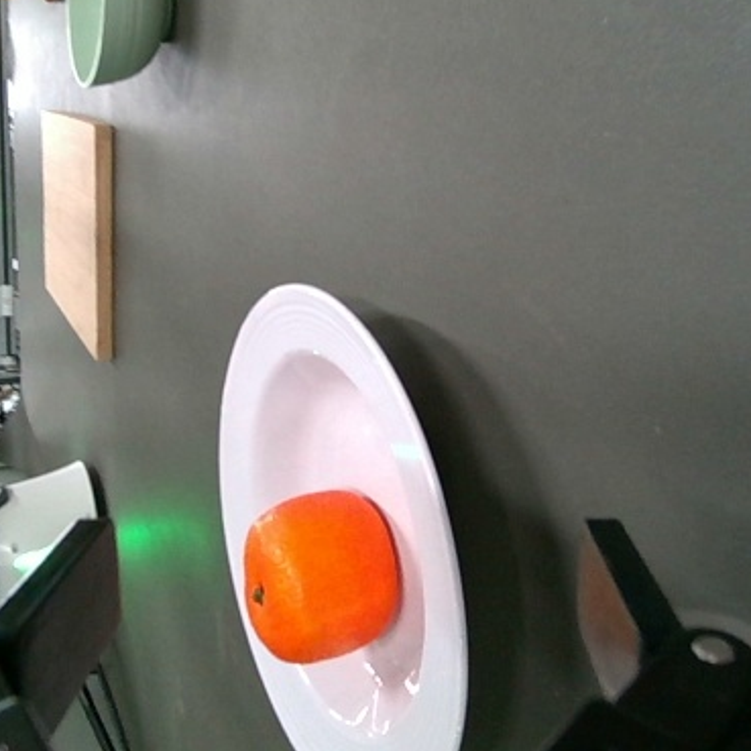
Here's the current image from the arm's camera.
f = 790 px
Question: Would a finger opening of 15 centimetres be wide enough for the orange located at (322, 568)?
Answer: yes

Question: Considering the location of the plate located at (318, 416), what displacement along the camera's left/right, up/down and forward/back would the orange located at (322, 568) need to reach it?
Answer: 0.7 centimetres to the left, 4.6 centimetres up and 7.1 centimetres forward

